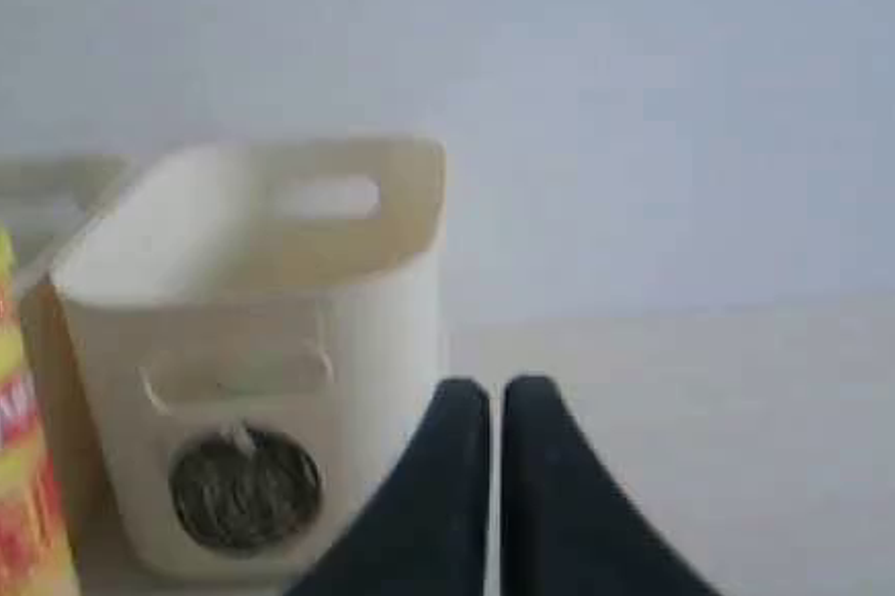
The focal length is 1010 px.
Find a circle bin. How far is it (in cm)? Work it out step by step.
Pixel: (267, 341)
Edges: (76, 358), (443, 358)
Size in the image = 443 − 76 = 367 px
Physical size ≈ 16.5 cm
Depth = focal length × physical size ÷ size in the image = 1010 × 16.5 ÷ 367 = 45.4 cm
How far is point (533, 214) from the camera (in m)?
0.69
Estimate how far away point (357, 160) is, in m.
0.66
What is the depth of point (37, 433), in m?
0.33
